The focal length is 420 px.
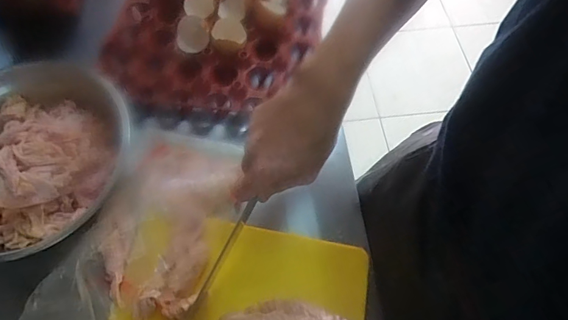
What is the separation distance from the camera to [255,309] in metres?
0.370

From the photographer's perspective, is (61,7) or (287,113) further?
(61,7)

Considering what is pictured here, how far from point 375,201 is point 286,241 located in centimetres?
10.5

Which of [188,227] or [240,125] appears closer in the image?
[188,227]

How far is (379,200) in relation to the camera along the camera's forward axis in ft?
1.483

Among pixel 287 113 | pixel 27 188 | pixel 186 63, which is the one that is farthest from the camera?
pixel 186 63

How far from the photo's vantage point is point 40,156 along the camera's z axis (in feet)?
1.434

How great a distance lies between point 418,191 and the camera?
1.272 feet

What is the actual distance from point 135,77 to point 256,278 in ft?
0.940

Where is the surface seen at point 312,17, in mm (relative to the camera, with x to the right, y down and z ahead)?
(38, -198, 580)

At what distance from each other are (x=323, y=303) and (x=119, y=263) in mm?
211

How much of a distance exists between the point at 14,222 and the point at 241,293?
0.826 feet

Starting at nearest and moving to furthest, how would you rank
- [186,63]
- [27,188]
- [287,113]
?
[287,113] → [27,188] → [186,63]

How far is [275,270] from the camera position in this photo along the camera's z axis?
1.441 feet

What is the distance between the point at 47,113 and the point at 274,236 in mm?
320

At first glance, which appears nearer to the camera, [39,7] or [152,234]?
[152,234]

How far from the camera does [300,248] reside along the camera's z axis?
1.463ft

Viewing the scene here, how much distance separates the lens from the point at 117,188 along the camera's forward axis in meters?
0.459

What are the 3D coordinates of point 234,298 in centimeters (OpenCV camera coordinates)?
(-5.1, 13.8, 42.8)

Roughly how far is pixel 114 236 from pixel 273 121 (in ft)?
0.693

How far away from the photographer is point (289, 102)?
36.5cm

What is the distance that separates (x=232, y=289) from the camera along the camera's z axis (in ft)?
1.409

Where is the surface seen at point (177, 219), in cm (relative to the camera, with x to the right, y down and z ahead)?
(-11.6, 6.4, 45.1)
